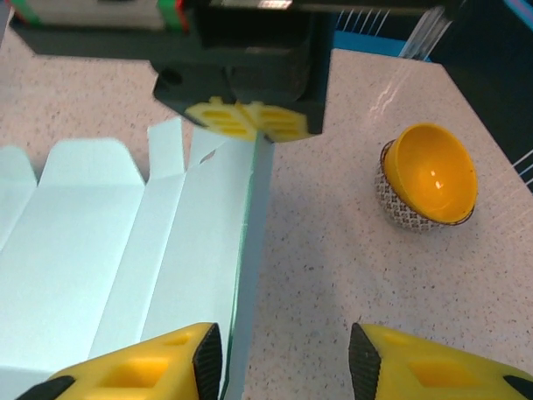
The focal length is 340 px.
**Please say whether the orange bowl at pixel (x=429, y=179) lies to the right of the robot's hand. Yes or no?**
yes

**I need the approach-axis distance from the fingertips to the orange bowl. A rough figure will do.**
301 mm

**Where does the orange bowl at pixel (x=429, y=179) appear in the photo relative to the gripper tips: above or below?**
above

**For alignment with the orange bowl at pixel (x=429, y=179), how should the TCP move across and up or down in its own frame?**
167 mm right, then 66 mm down

